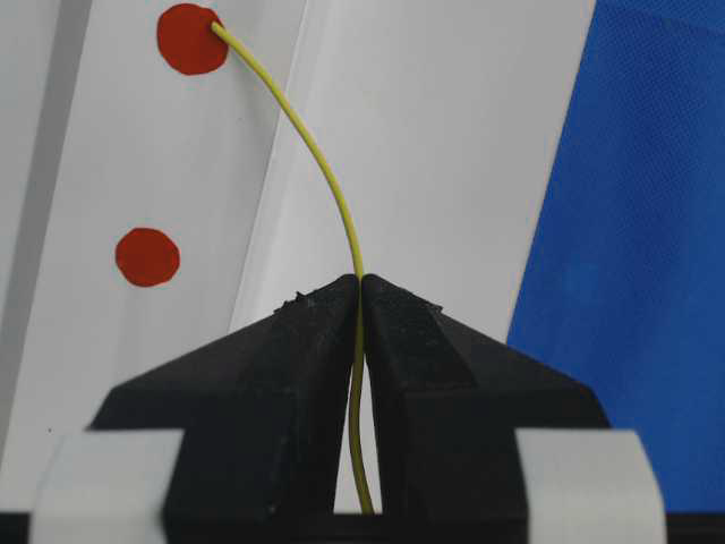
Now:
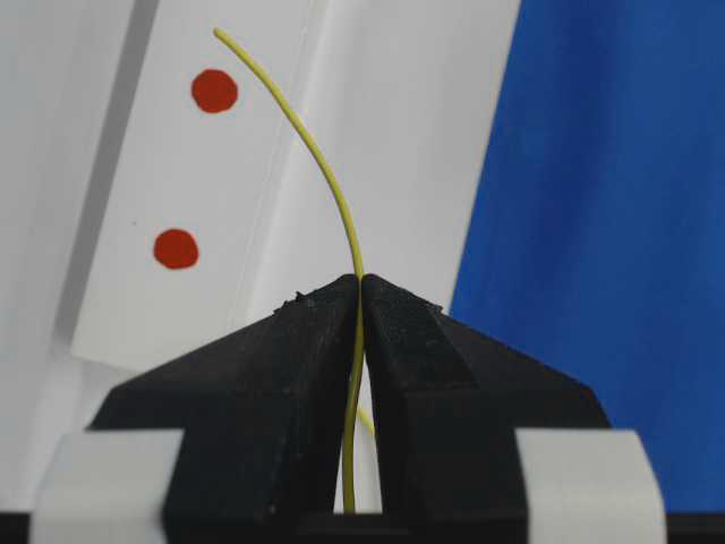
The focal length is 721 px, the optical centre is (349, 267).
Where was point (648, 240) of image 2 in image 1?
[721, 401]
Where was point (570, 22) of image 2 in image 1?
[637, 117]
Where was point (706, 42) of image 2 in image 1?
out of view
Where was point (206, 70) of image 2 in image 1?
[135, 228]
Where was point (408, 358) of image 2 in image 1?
on the gripper
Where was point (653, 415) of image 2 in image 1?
out of view
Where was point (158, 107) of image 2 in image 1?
[71, 279]
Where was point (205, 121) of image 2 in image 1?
[137, 297]
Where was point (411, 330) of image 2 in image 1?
on the gripper
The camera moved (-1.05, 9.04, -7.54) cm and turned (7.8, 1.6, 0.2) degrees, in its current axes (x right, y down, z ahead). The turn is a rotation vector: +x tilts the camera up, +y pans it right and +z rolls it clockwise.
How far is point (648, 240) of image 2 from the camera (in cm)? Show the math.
In image 1: (721, 401)
Lens distortion: small
With the camera's turn undone = (721, 401) rotated by (-7.8, -1.6, -0.2) degrees = (709, 502)
Parallax in y = 502 − 240 = 262 px
Pixels from centre = 502 − 267 = 235 px
Depth = (focal length × move down − pixels from centre × move ahead) / parallax = (721 × 9.04 − 235 × (-7.54)) / 262 = (6517.84 − (-1771.9)) / 262 = 8289.74 / 262 = 31.6 cm
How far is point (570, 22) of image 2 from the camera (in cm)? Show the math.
In image 1: (637, 117)
Lens distortion: small
With the camera's turn undone = (637, 117) rotated by (-7.8, -1.6, -0.2) degrees = (608, 217)
Parallax in y = 217 − 22 = 195 px
Pixels from centre = 217 − 267 = -50 px
Depth = (focal length × move down − pixels from centre × move ahead) / parallax = (721 × 9.04 − (-50) × (-7.54)) / 195 = (6517.84 − 377) / 195 = 6140.84 / 195 = 31.5 cm
